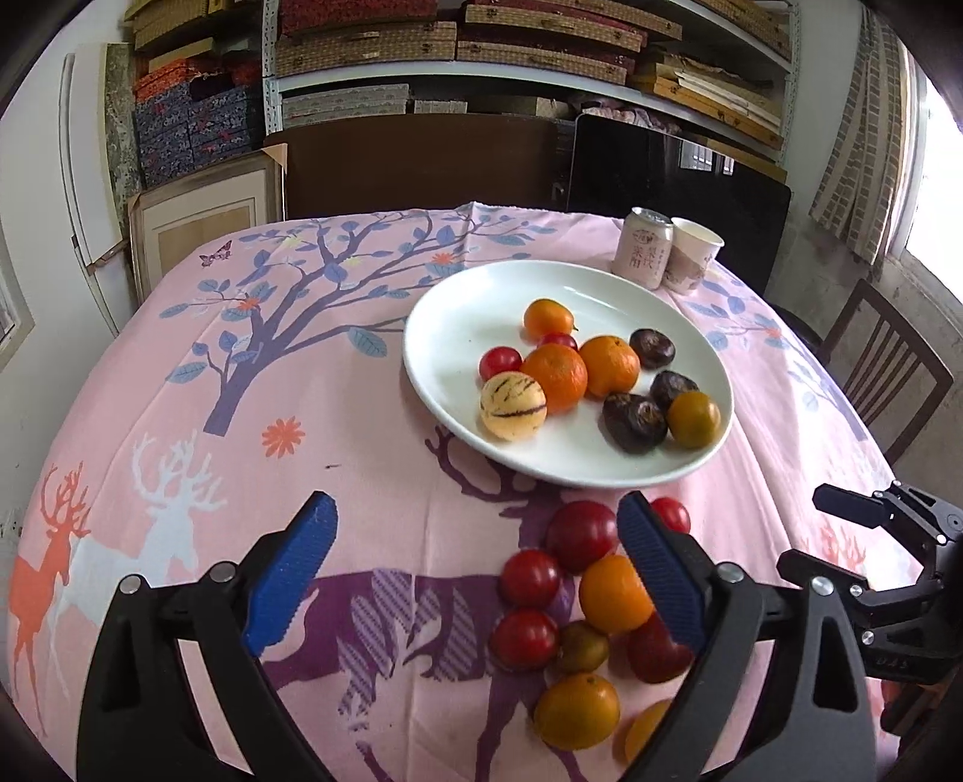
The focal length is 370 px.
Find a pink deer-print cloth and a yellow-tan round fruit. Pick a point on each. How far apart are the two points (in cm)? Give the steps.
Pink deer-print cloth: at (256, 387), depth ≈ 25.3 cm
Yellow-tan round fruit: at (513, 400), depth ≈ 20.5 cm
Gap in the image plane ≈ 19.2 cm
Depth gap = 25.3 − 20.5 = 4.8 cm
Distance = √(gap in the image plane² + depth gap²) = √(19.2² + 4.8²) = 19.8 cm
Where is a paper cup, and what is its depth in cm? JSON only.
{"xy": [697, 245], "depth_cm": 35.1}
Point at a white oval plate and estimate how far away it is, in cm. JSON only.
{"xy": [473, 310], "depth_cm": 31.5}
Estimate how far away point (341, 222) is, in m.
0.48
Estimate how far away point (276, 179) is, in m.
0.83
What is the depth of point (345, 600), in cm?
15.9
